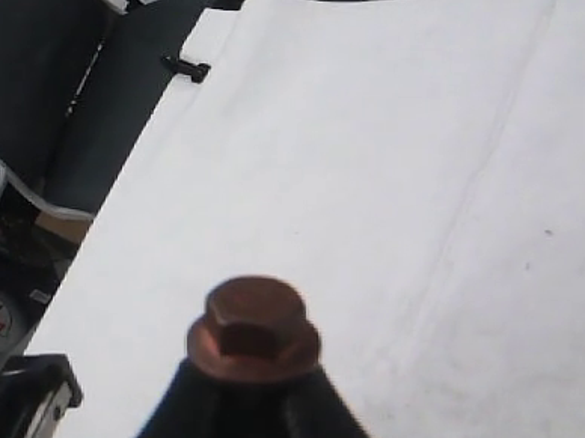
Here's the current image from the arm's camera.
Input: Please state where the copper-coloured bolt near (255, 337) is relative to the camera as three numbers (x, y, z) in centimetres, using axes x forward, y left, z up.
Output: (10.5, 0.0, -1.8)
